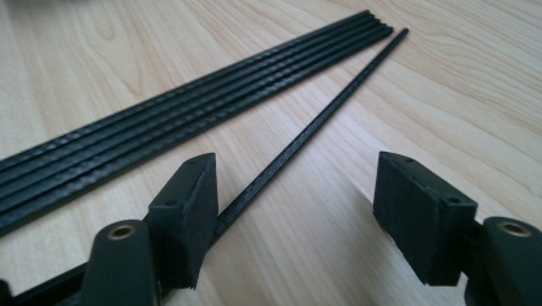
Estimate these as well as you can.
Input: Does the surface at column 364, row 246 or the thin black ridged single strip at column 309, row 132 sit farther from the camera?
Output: the thin black ridged single strip at column 309, row 132
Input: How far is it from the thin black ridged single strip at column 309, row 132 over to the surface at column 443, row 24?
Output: 113 millimeters
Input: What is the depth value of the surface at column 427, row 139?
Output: 122 millimeters
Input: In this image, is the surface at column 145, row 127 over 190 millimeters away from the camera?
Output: no
